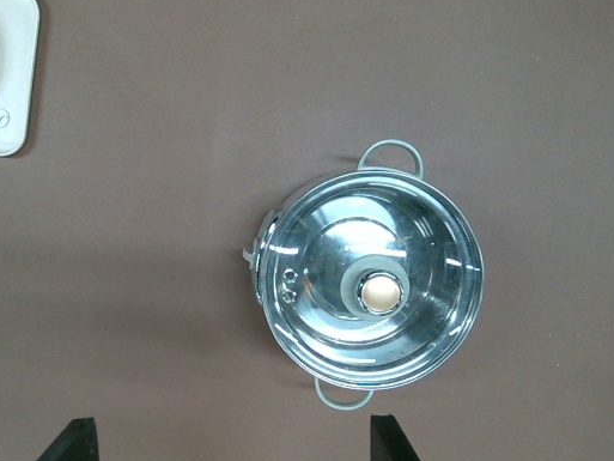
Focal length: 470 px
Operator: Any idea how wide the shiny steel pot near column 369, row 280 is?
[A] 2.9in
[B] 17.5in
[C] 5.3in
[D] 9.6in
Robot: D
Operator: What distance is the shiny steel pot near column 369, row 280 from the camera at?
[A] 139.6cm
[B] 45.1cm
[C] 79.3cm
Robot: B
